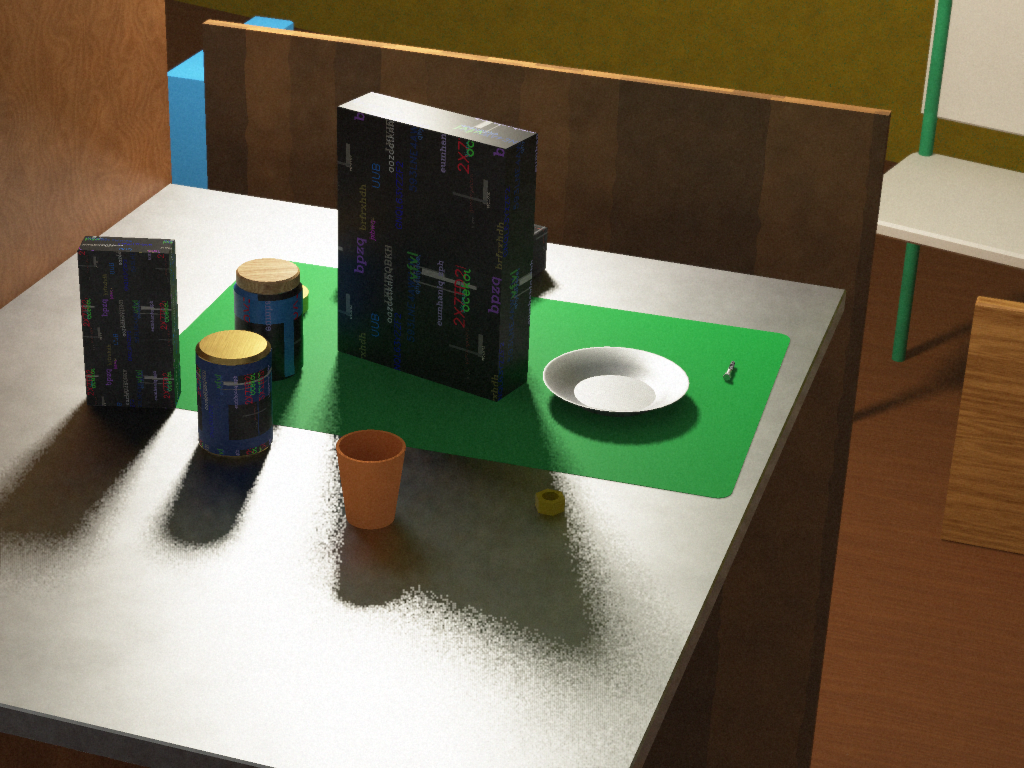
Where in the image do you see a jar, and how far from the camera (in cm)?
[272, 310], 216.0 cm

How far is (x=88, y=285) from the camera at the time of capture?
6.816ft

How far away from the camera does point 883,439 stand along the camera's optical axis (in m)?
4.043

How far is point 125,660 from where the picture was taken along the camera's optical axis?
173.1cm

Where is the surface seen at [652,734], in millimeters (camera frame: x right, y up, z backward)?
(115, -287, -1690)

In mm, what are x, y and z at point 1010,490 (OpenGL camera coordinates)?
(873, -186, -3618)

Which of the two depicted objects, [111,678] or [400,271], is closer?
[111,678]

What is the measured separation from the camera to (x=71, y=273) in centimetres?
244.0

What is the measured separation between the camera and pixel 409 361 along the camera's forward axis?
222.4 cm

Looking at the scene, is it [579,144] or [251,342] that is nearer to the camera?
[251,342]

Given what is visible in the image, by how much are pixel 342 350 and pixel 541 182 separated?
529 millimetres

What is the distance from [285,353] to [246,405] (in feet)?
0.576

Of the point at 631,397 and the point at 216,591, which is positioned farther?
the point at 631,397

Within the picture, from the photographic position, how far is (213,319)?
7.670ft

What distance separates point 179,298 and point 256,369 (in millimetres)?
407

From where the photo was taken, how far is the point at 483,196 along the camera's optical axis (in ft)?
6.852

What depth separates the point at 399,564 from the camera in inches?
74.12

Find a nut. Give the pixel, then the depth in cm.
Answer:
[550, 502], 196.7 cm

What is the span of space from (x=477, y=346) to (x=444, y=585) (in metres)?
0.382
